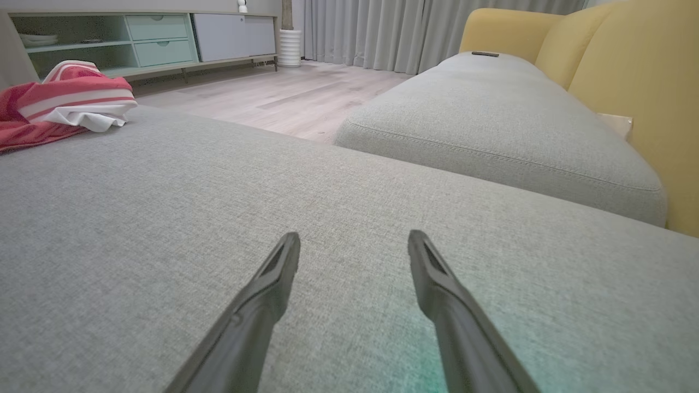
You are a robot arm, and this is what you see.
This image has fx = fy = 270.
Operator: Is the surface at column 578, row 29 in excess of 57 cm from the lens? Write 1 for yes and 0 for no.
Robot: 1
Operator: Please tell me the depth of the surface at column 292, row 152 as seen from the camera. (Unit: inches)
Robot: 10.2
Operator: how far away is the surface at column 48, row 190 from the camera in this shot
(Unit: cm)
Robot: 17.3
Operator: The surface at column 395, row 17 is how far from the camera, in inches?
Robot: 120.6
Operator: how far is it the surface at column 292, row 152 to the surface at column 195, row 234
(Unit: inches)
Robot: 5.5
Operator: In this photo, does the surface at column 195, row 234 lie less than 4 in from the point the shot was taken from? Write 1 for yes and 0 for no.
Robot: 0
